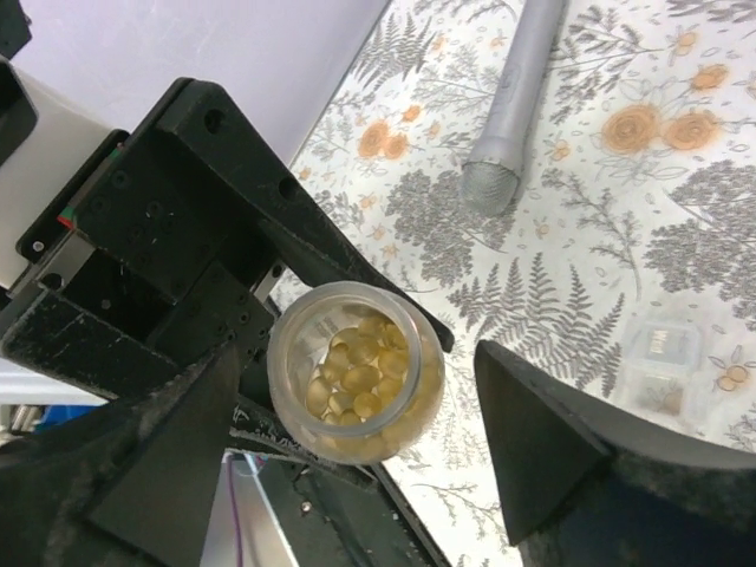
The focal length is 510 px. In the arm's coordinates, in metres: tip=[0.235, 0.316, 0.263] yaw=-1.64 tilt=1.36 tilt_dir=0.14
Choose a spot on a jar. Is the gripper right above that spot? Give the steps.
Jar: pixel (347, 313)
Spot straight below the gripper: (355, 352)
Error right in the picture ≈ 0.003 m
Error up in the picture ≈ 0.009 m
Picture right, in the arm's axes = (cos(yaw), sin(yaw)) = (cos(-1.64), sin(-1.64)) = (-0.069, -0.998)
Picture up, in the arm's axes = (-sin(yaw), cos(yaw)) = (0.998, -0.069)
Move = error right × picture right + error up × picture up = 0.003 × (-0.069, -0.998) + 0.009 × (0.998, -0.069) = (0.009, -0.004) m
New position = tip + move = (0.235, 0.316) + (0.009, -0.004) = (0.244, 0.312) m
Distance to move = √(0.009² + (-0.004)²) = 0.010 m
Lined up (within 0.02 m)? 0.010 < 0.02, so yes
